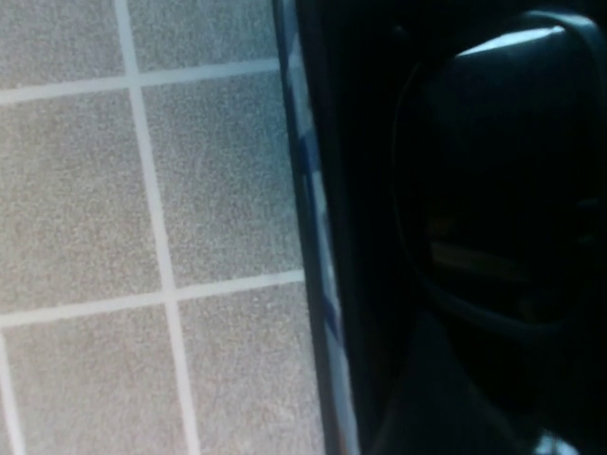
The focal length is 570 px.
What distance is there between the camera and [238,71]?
0.132 meters

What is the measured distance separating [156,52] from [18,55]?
0.099 feet

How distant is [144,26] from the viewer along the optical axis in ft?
0.426

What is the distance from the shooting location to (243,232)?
13.4cm

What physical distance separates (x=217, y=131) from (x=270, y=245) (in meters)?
0.029

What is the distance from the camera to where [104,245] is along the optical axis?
0.132m

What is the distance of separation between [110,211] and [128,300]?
0.021 metres

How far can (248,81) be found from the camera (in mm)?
132

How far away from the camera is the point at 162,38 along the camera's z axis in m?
0.130

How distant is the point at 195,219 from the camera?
0.133m

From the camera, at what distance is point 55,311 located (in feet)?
0.435

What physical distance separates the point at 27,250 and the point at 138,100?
0.043 metres

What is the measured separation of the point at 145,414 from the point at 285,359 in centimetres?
3.5

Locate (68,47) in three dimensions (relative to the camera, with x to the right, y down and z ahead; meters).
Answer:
(-0.051, -0.042, 0.129)

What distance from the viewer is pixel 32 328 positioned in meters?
0.133

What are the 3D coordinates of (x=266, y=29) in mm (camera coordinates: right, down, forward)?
(-7, -47, 131)

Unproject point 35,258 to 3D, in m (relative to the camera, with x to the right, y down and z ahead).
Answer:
(-0.059, 0.006, 0.131)

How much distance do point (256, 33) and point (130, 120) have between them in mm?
35
